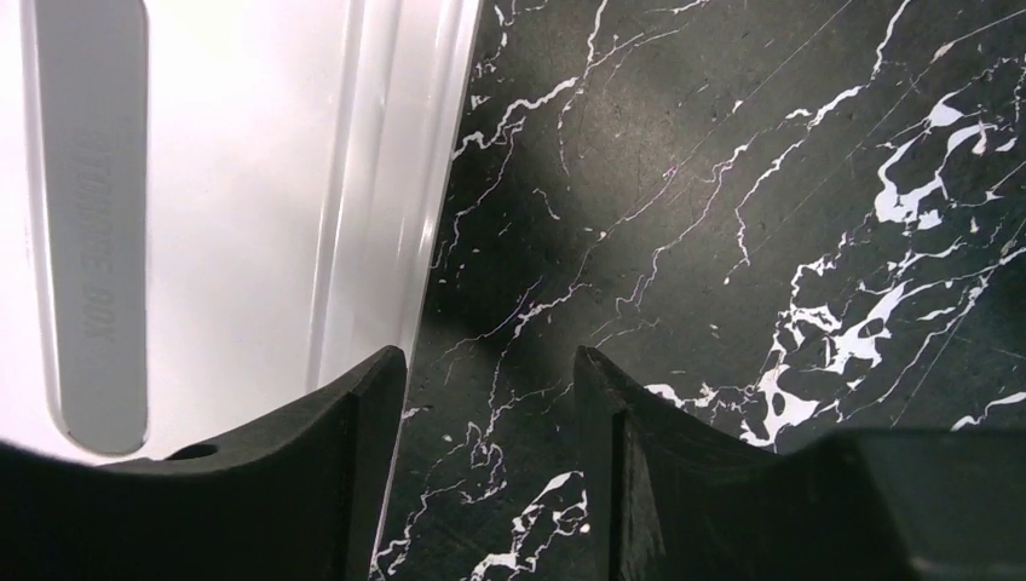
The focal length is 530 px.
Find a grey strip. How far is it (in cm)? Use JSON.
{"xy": [91, 33], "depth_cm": 15.4}
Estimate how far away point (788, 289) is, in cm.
18.7
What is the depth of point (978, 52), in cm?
16.1
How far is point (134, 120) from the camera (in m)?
0.16
